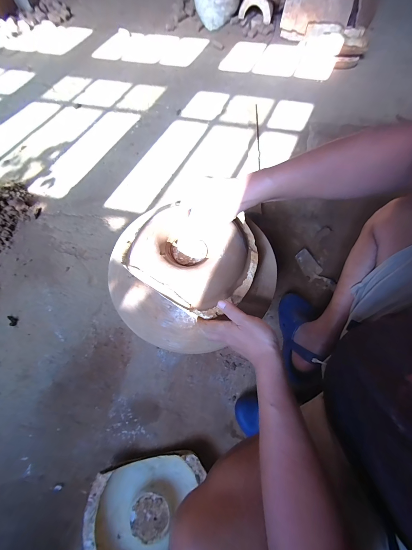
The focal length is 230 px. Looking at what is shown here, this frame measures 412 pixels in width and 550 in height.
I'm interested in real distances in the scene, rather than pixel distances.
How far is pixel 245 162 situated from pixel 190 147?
0.992 ft

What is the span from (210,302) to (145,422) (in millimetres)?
475

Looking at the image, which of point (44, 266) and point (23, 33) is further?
point (23, 33)

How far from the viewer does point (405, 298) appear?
1.603 feet

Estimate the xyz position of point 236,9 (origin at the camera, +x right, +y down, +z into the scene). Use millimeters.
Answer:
(202, -1745, 1500)

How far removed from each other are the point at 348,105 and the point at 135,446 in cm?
200.0

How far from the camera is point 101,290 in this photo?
82.9cm

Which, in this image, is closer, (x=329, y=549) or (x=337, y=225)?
(x=329, y=549)

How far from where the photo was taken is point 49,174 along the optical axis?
1.06 meters

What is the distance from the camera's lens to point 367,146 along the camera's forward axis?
311mm

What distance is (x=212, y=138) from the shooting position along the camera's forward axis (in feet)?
3.86

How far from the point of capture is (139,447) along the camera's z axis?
636 millimetres

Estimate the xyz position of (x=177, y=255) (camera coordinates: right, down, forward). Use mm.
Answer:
(-62, -42, 490)

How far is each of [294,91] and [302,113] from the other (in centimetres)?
34.1

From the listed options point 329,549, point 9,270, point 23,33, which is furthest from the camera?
point 23,33

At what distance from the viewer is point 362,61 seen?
1.40m

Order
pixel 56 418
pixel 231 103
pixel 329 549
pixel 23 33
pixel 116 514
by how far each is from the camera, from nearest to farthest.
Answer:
pixel 329 549 < pixel 116 514 < pixel 56 418 < pixel 231 103 < pixel 23 33

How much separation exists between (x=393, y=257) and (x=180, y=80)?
1534 millimetres

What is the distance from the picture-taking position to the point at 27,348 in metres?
0.74

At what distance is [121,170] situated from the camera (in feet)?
3.55

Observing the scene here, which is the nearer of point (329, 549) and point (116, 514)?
point (329, 549)

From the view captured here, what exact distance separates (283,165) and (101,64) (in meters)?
1.73

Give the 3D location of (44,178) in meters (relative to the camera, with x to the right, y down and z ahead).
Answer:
(-0.740, -0.440, 1.047)
